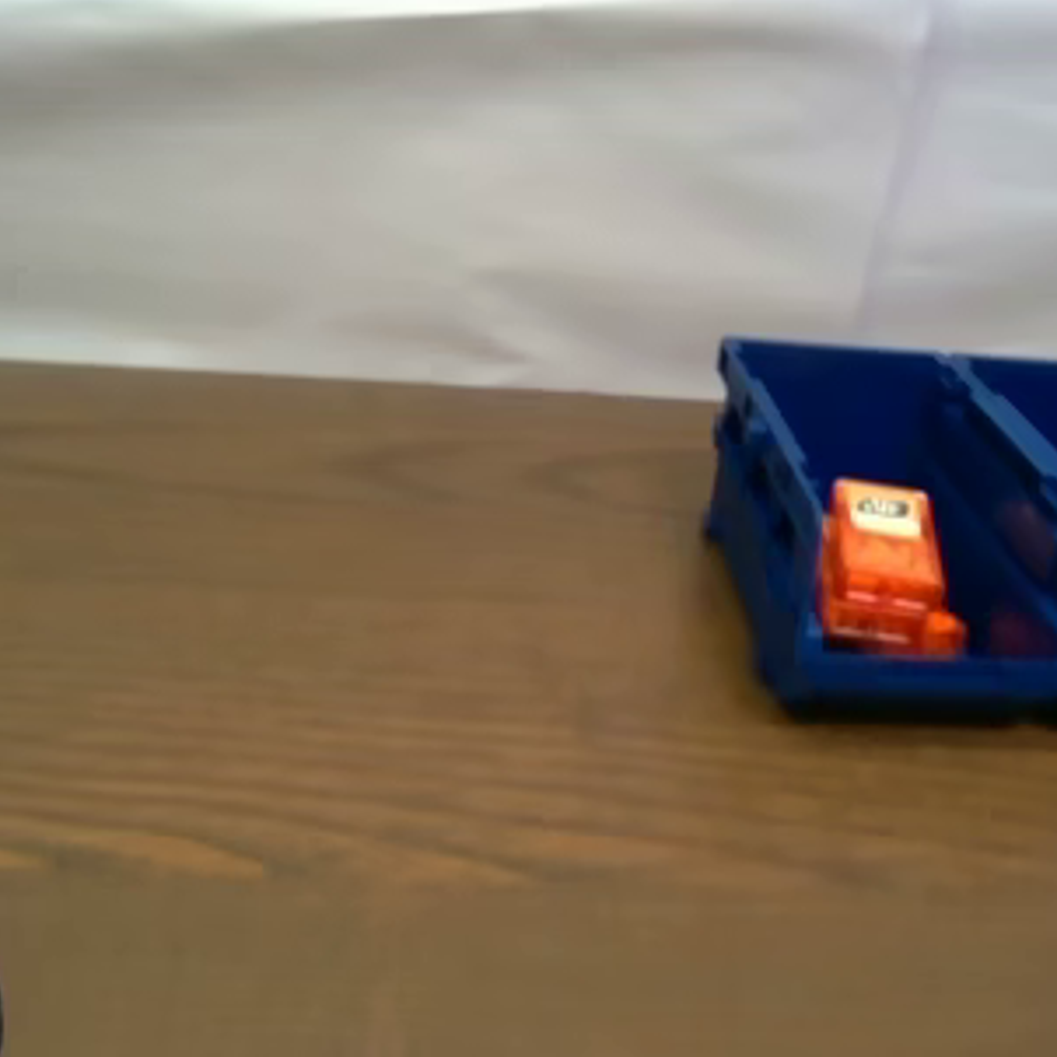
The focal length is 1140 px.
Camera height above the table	249 millimetres.
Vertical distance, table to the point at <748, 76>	167 millimetres.
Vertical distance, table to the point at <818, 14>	196 millimetres.
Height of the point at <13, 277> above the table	45 millimetres.
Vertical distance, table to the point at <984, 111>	160 millimetres.
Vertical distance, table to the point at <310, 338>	21 millimetres.
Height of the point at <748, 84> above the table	163 millimetres.
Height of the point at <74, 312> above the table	28 millimetres.
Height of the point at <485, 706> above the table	0 millimetres.
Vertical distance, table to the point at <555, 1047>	0 millimetres.
